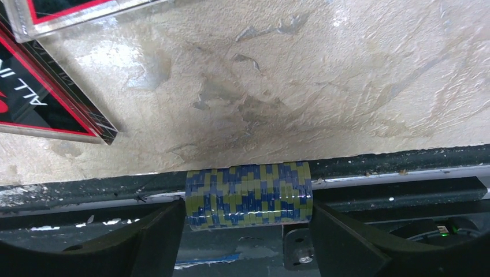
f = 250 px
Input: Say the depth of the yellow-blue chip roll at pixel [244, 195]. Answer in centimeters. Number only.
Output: 12.9
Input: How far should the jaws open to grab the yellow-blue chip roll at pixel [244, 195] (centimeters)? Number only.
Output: 3.3
